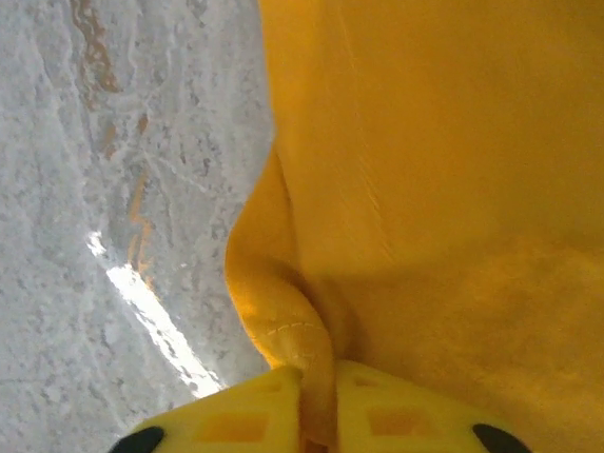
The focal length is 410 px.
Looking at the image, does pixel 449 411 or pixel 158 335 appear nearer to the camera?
pixel 449 411

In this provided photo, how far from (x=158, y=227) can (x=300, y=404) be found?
0.055 metres

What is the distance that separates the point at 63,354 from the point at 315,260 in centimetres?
6.8

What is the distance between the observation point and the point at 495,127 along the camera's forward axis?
8.8 centimetres

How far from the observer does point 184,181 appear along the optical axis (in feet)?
0.330

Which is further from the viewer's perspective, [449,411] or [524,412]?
[524,412]

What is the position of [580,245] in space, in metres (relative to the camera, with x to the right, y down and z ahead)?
(0.059, 0.004, 0.084)

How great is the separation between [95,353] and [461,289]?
8.8 centimetres

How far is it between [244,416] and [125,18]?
9.7 cm

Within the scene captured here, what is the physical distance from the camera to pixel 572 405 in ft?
0.282

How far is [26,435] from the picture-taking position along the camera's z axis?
0.103 meters

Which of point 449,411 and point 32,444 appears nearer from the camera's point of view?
point 449,411

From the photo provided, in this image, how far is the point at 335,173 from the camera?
0.302ft

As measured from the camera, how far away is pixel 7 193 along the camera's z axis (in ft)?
0.346

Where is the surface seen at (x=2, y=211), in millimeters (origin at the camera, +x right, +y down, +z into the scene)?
(-76, -4, 106)

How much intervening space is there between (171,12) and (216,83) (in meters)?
0.022

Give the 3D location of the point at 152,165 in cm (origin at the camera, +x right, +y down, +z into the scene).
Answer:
(-3.7, -1.5, 10.2)

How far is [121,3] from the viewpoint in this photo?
103 millimetres

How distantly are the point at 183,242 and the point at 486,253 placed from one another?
0.069m

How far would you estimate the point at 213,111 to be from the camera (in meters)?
0.100

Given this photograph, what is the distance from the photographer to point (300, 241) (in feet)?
0.304
